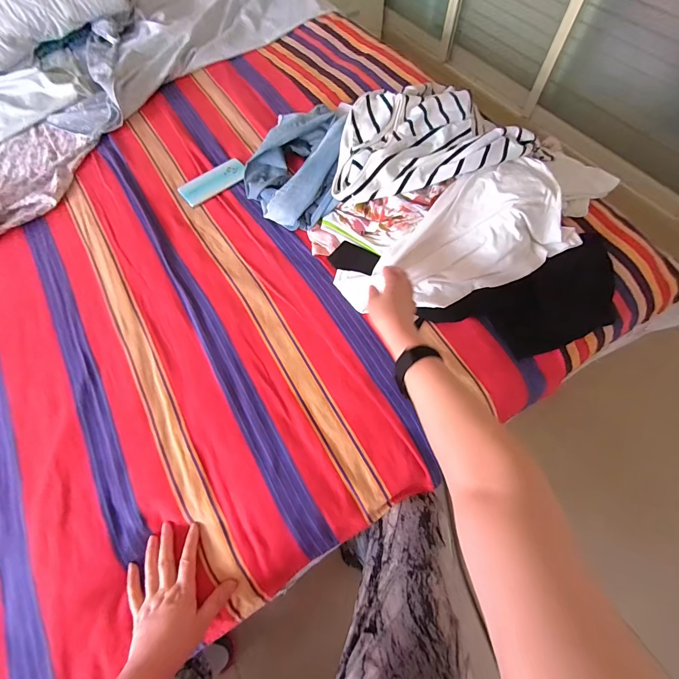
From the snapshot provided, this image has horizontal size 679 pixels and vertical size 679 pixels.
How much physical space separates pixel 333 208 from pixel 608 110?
4.009ft

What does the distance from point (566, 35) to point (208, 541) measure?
1.77m

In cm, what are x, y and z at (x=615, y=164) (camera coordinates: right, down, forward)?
(101.3, -64.2, 127.3)

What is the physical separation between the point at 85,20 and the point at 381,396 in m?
1.34

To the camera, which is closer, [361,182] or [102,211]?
[361,182]

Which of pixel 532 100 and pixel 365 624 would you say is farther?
pixel 532 100

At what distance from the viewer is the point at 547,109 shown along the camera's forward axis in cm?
133.7

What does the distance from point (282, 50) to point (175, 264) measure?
813mm

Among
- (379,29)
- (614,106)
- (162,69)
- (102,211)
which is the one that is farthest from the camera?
(379,29)

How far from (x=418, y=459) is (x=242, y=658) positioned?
0.79 meters

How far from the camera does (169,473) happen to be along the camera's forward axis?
1.660ft

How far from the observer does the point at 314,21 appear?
43.32 inches

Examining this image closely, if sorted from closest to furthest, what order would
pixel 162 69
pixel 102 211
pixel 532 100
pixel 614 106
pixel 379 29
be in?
pixel 102 211 < pixel 162 69 < pixel 614 106 < pixel 532 100 < pixel 379 29

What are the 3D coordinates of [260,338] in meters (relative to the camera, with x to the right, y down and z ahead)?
(-0.139, -0.001, 0.608)

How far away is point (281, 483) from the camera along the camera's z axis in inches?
19.74

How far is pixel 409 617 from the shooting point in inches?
16.97

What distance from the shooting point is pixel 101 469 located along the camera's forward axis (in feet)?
1.69

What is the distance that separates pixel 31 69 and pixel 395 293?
1.24m

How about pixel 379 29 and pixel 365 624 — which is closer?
pixel 365 624

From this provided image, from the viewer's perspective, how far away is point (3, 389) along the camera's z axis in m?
0.58

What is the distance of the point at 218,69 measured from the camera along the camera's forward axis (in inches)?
39.22

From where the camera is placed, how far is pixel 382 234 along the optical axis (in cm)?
65.8

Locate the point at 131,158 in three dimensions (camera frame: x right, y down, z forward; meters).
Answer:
(-0.484, -0.421, 0.807)
